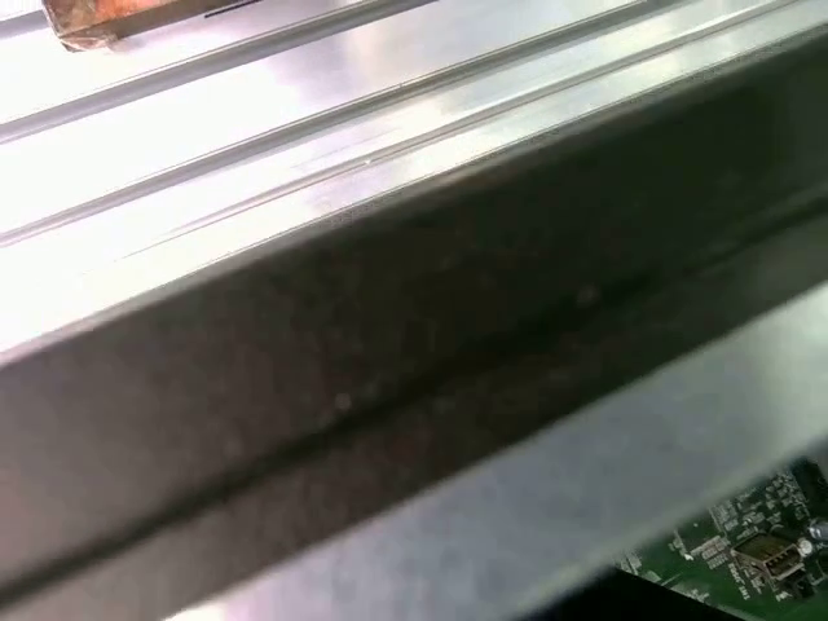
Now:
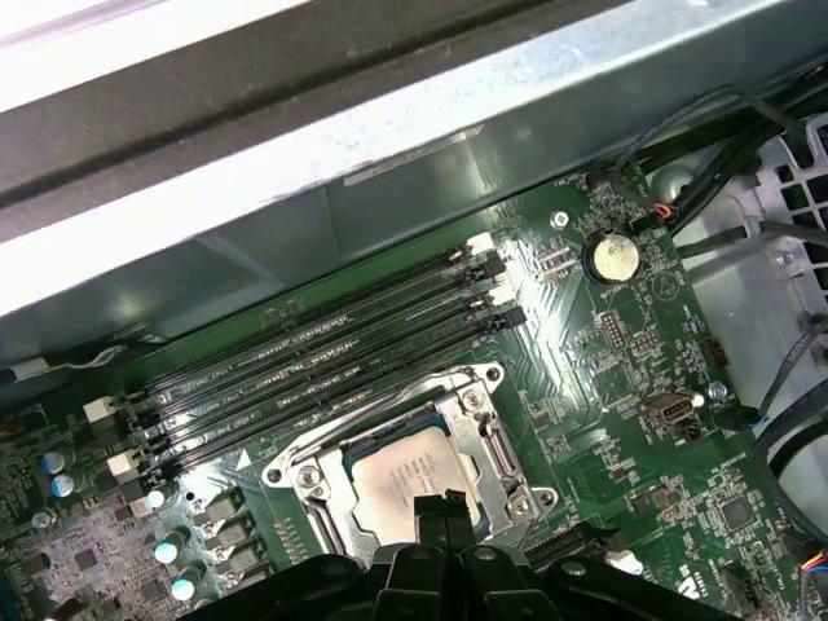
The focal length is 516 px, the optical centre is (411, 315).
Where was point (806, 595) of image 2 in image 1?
out of view
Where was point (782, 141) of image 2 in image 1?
out of view
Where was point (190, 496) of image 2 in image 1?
out of view
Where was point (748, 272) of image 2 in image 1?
out of view
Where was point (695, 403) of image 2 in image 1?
[802, 550]
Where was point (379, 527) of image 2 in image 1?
out of view
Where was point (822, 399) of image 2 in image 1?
out of view
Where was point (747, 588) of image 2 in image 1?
out of view
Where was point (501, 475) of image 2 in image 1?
out of view
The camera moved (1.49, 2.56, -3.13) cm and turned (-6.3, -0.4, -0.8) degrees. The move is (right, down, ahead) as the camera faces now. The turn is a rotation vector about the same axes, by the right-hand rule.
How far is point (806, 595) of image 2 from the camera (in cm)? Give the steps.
Match in image 1: out of view, so can't triangulate
Estimated depth ≈ 21.9 cm
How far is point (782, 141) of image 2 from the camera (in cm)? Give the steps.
Match in image 1: out of view, so can't triangulate
Estimated depth ≈ 22.0 cm
